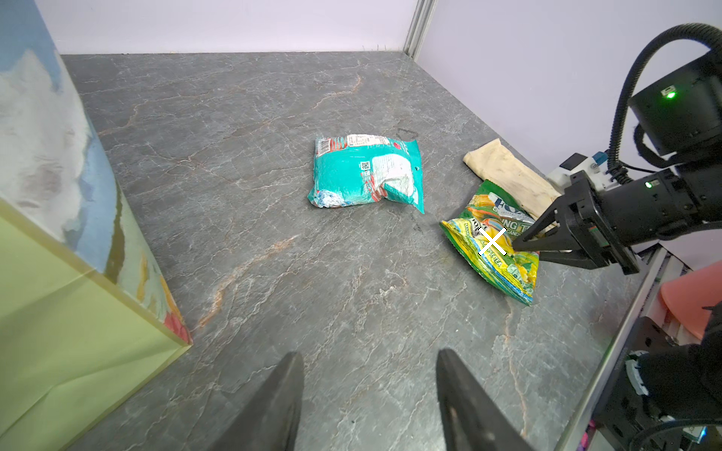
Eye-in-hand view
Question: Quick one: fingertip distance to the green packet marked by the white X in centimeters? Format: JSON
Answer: {"estimate_cm": 28.2}

